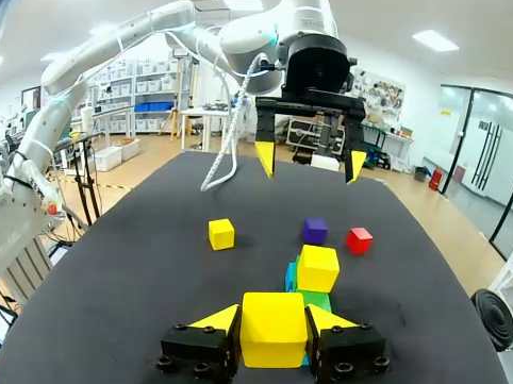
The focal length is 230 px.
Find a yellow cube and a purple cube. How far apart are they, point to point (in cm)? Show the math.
Yellow cube: at (318, 263), depth ≈ 18.5 cm
Purple cube: at (313, 228), depth ≈ 34.2 cm
Offset in the image plane ≈ 3.3 cm
Depth offset = 34.2 − 18.5 = 15.7 cm
Total distance = √(offset in the image plane² + depth offset²) = √(3.3² + 15.7²) = 16.0 cm
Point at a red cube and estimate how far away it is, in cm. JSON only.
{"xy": [358, 241], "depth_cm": 34.1}
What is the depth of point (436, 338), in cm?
21.7
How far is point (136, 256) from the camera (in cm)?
26.3
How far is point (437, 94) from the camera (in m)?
3.31
